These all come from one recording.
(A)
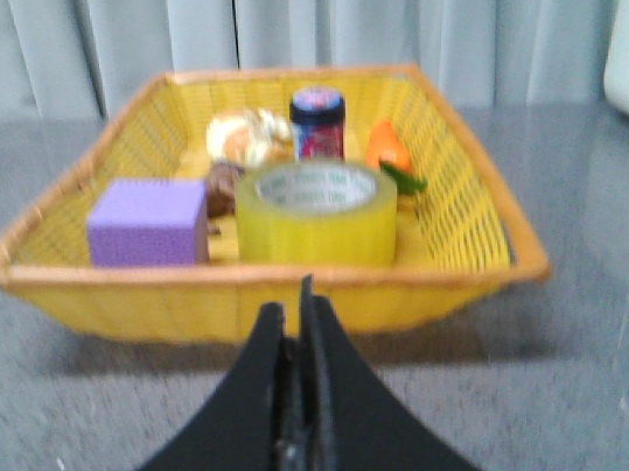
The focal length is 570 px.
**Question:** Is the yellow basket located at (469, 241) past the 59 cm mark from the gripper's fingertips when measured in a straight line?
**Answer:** No.

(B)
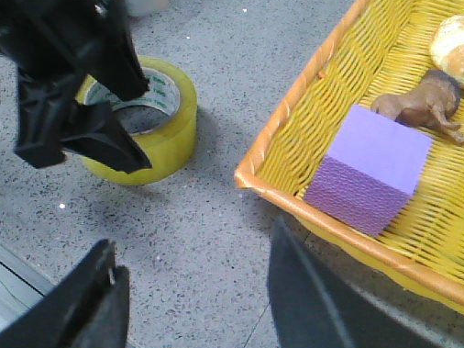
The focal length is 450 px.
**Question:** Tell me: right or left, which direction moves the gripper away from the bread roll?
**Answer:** left

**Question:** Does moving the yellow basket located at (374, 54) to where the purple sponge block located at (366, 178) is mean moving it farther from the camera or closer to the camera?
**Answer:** closer

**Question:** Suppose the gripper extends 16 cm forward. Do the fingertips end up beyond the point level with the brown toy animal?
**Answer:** No.

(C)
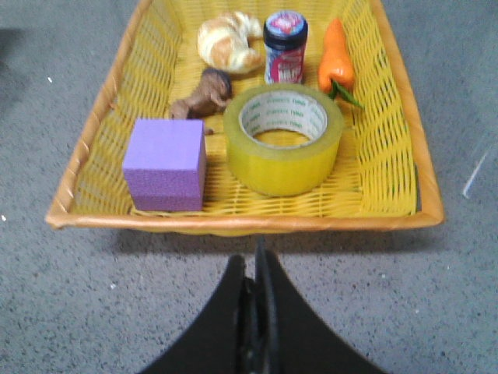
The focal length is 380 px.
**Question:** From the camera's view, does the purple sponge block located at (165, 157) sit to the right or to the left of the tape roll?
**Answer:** left

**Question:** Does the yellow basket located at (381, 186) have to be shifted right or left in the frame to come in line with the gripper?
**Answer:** left

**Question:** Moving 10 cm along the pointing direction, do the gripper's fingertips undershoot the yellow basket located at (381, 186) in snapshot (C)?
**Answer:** Yes.

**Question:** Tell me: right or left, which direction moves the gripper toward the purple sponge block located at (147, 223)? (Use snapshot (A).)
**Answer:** left

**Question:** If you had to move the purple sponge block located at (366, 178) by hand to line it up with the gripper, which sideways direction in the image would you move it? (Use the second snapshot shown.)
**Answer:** left

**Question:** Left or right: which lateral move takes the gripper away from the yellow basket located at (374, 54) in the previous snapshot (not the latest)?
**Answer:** left

